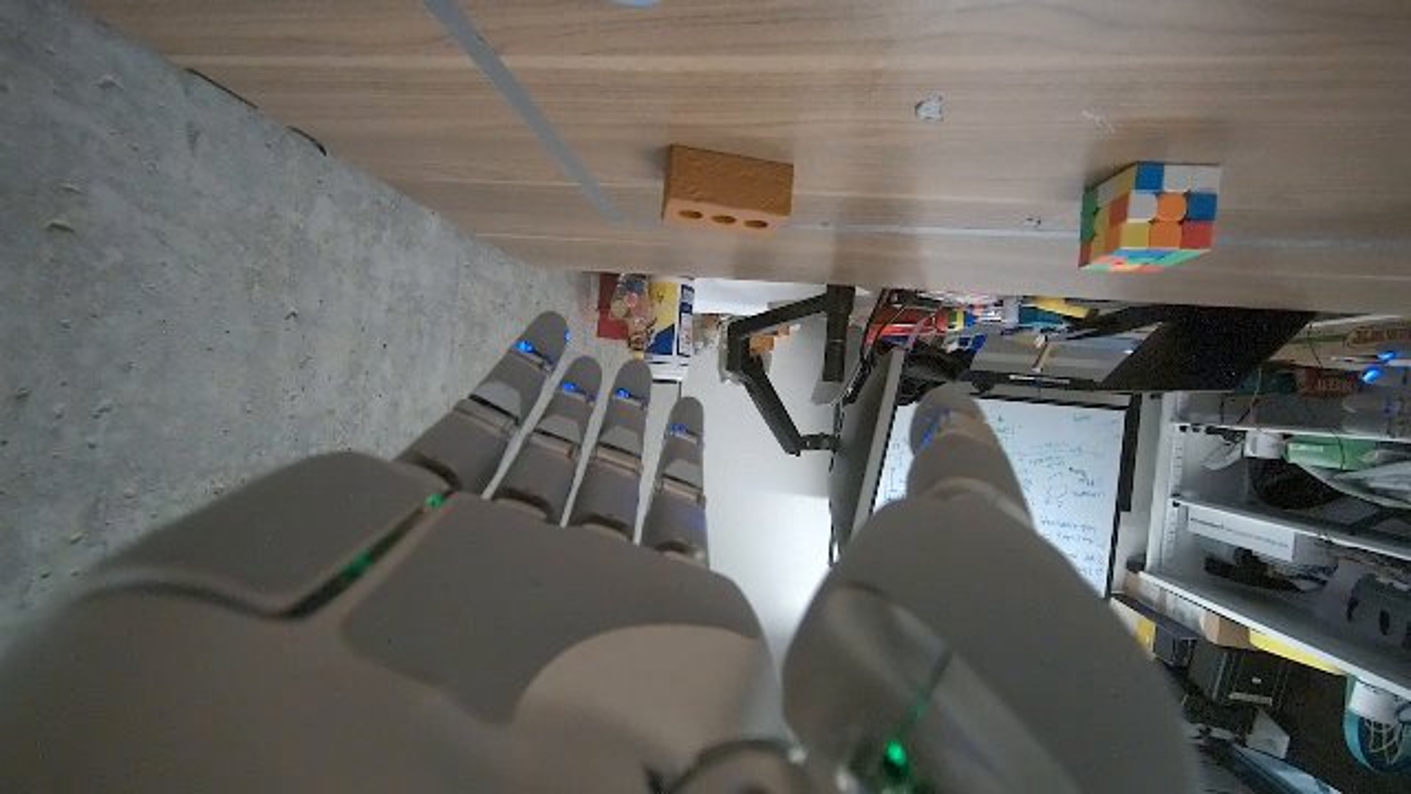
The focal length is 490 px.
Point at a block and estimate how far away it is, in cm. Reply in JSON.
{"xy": [728, 181], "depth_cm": 37.7}
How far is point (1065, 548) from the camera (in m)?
2.052
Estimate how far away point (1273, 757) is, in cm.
196.1
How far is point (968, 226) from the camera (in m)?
0.477
